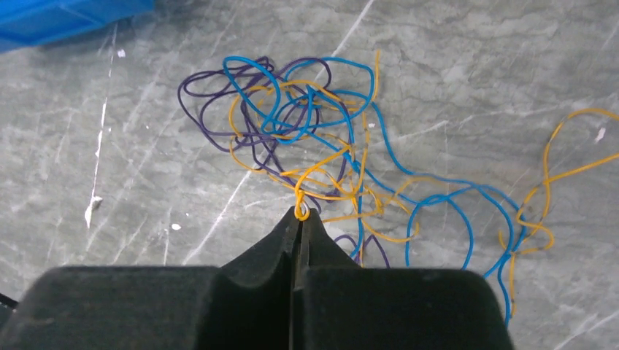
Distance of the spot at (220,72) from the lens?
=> Around 0.228 m
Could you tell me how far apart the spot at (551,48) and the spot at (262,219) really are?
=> Around 0.212 m
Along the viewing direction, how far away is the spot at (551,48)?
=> Around 0.180 m
